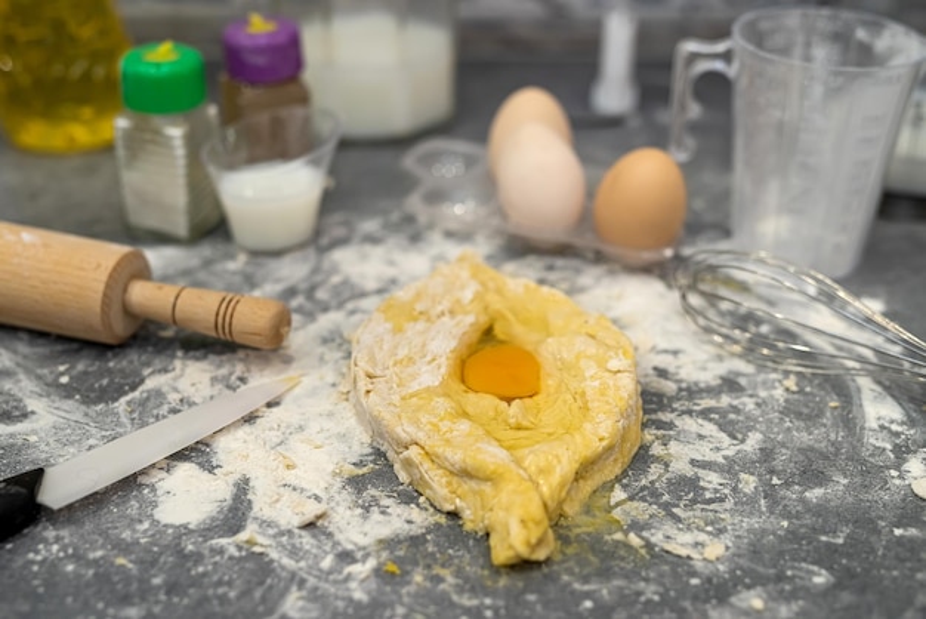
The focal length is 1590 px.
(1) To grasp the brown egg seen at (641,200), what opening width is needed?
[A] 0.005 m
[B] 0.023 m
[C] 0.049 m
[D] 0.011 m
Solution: C
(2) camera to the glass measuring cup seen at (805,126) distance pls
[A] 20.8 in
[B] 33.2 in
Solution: B
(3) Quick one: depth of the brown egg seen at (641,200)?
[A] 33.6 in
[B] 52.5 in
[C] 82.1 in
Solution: A
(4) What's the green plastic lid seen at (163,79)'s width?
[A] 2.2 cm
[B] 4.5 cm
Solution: B
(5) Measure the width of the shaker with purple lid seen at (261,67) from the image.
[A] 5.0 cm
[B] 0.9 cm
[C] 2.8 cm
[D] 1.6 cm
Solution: A
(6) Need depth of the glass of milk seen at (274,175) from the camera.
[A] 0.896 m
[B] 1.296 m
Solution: A
